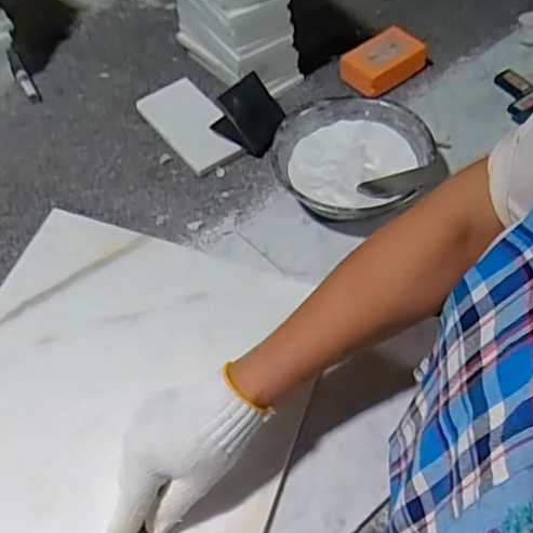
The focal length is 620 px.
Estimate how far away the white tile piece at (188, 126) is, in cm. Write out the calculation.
Edge pixels: (159, 89), (227, 162)
Actual span: about 12.0 cm
Span in the image = sqrt((227 - 159)^2 + (162 - 89)^2) = 100 px
Depth = focal length * actual span / span in the image = 620 * 12.0 / 100 = 74.4 cm
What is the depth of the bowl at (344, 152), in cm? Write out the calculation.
Edge pixels: (271, 156), (438, 156)
Actual span: about 17.8 cm
Span in the image = 438 - 271 = 167 px
Depth = focal length * actual span / span in the image = 620 * 17.8 / 167 = 66.1 cm
